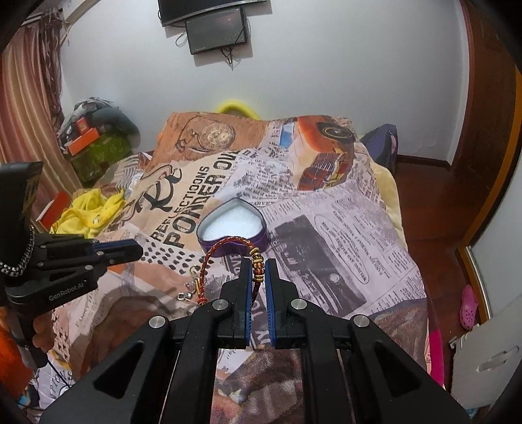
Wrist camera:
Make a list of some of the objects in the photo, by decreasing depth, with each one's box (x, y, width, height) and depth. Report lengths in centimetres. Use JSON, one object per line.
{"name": "dark blue bag", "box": [360, 124, 38, 50], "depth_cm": 110.5}
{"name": "yellow cloth", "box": [370, 160, 37, 90], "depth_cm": 43.1}
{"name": "purple heart-shaped box", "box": [196, 198, 73, 59], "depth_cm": 31.0}

